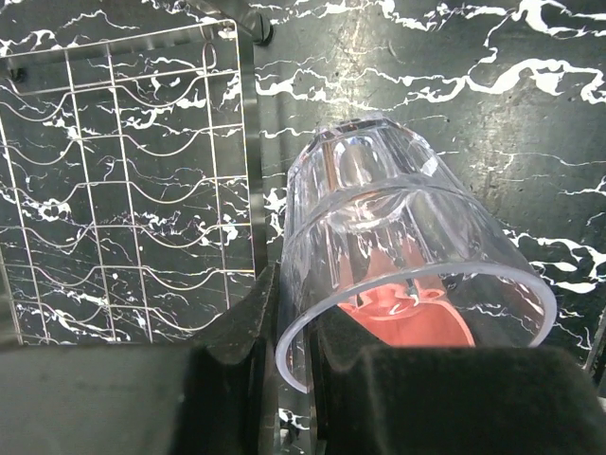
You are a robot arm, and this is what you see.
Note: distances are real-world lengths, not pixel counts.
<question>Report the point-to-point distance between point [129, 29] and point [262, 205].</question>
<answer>0.198 m</answer>
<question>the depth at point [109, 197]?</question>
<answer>0.374 m</answer>
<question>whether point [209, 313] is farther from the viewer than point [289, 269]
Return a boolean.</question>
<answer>true</answer>
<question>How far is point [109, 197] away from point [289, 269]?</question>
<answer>0.317 m</answer>
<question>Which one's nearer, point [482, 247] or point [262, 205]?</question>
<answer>point [482, 247]</answer>
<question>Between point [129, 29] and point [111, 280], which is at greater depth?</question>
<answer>point [111, 280]</answer>
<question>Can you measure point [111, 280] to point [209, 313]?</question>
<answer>0.117 m</answer>
